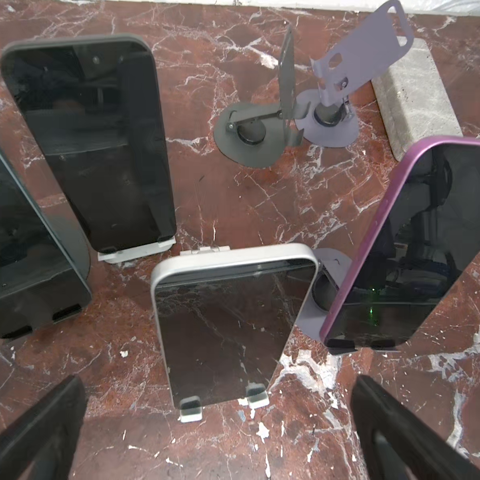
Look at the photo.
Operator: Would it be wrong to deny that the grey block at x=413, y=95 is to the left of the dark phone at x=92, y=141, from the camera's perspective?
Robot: no
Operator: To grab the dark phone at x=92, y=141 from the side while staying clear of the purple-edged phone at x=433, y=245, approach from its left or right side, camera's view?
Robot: left
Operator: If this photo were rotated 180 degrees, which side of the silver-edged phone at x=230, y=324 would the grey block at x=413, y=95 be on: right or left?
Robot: left
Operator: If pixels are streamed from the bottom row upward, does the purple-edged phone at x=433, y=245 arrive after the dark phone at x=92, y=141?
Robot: no
